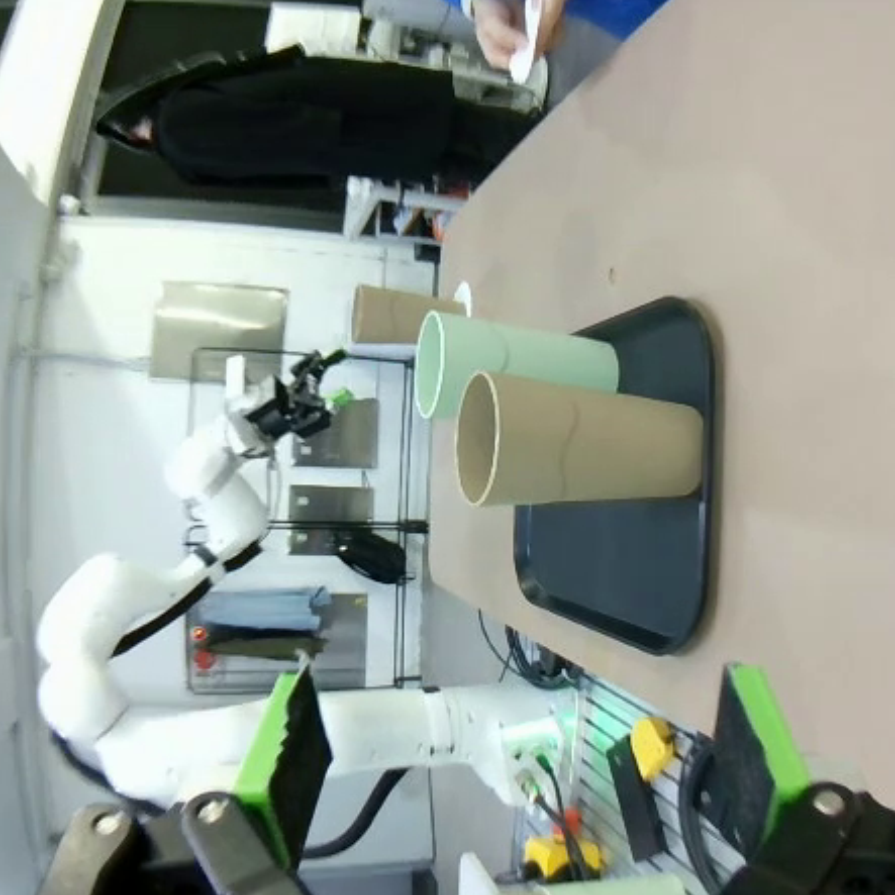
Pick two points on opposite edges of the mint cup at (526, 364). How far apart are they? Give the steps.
Actual size ≈ 16.9 cm
Edges: (417, 364), (617, 364)
Size in pixels = 617 − 417 = 200 px
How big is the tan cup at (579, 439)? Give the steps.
Actual size ≈ 16.6 cm
Edges: (457, 439), (702, 439)
Size in pixels = 702 − 457 = 245 px
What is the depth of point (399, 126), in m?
2.17
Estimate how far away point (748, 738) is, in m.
0.12
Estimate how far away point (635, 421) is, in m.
0.47
